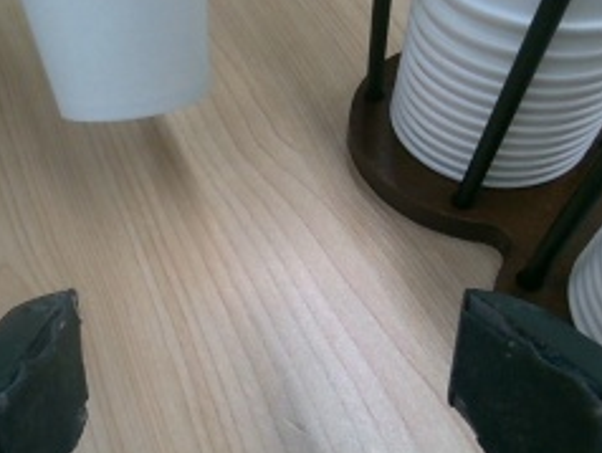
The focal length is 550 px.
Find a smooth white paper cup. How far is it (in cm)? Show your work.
Pixel: (122, 46)
Edge pixels: (41, 56), (206, 56)
Span in the image = 206 − 41 = 165 px
True span ≈ 5.4 cm
Depth = focal length × true span ÷ span in the image = 550 × 5.4 ÷ 165 = 18.0 cm
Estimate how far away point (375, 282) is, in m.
0.198
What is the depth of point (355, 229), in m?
0.211
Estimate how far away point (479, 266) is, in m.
0.198
